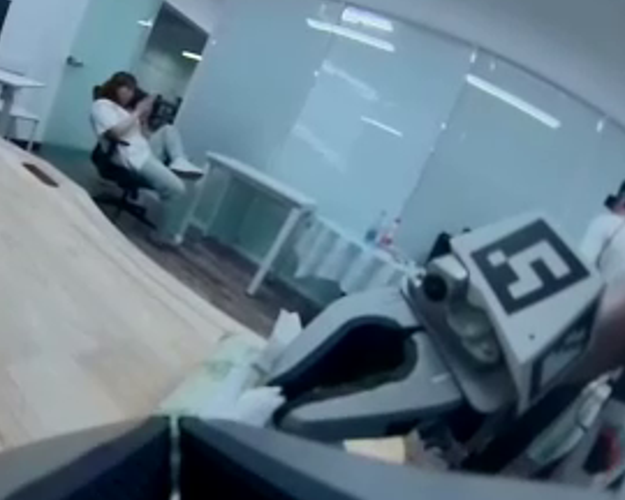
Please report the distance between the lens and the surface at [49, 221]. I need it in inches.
14.8 inches
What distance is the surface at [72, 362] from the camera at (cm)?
21.6 centimetres
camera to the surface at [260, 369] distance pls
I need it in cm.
23.8 centimetres
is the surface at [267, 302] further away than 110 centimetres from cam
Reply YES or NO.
YES
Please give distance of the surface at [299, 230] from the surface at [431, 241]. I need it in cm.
102.1 centimetres
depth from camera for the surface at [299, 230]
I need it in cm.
275.9 centimetres
